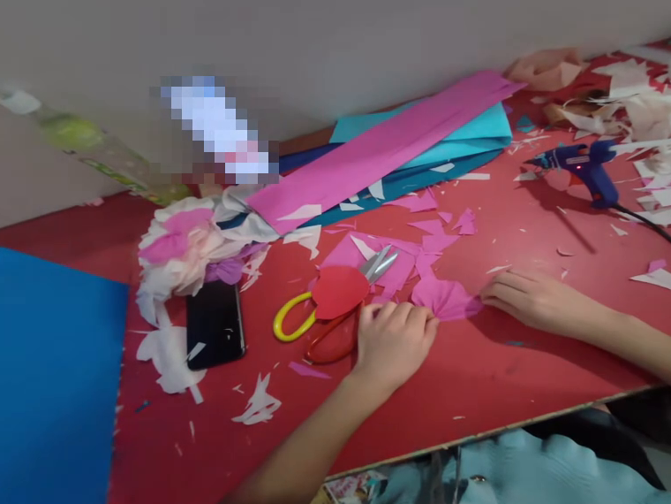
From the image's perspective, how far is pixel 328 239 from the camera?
426 millimetres

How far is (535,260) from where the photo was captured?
0.302m

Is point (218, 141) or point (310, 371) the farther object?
point (218, 141)

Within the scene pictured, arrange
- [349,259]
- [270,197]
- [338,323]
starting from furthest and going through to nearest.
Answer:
[270,197]
[349,259]
[338,323]

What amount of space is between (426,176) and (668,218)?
12.81 inches

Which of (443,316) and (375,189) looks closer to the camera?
(443,316)

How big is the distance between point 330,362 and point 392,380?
9.5 centimetres

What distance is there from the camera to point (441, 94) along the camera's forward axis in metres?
0.465

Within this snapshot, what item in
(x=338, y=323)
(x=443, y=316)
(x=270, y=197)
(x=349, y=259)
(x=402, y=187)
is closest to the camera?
(x=443, y=316)

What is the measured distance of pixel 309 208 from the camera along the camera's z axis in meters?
0.455

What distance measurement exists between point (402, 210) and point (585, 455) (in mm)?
452

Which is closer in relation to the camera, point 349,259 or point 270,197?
point 349,259

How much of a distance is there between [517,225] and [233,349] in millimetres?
426

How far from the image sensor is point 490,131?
1.324 ft

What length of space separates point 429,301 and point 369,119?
45.1 centimetres

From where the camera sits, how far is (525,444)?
0.851ft

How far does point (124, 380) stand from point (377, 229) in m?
0.419

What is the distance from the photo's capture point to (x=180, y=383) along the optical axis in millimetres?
366

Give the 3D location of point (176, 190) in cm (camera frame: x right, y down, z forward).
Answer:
(-26.0, -13.5, 55.5)

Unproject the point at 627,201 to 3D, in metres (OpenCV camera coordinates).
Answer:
(0.389, -0.093, 0.310)

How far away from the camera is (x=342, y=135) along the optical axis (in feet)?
1.645

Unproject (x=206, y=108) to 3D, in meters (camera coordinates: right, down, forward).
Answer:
(-0.169, -0.259, 0.456)

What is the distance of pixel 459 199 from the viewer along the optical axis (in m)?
0.388
